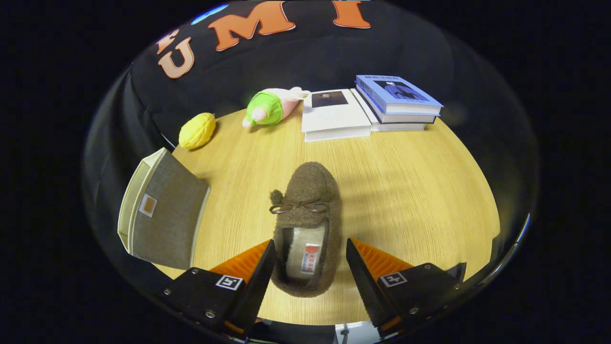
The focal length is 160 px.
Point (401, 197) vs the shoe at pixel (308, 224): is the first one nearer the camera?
no
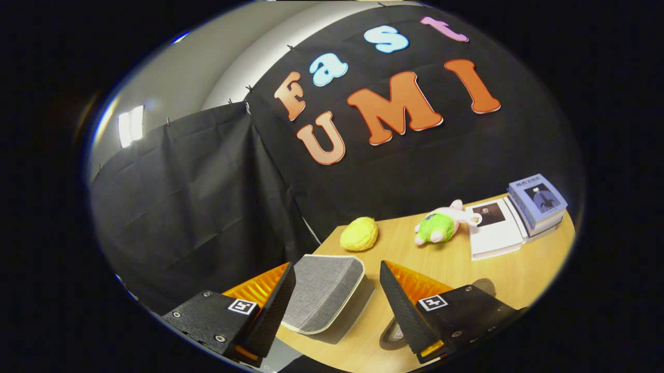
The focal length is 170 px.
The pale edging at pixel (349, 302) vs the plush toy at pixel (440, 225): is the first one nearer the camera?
yes
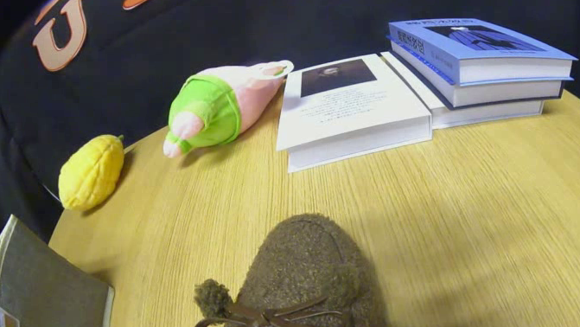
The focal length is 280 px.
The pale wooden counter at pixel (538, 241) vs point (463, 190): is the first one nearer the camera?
yes
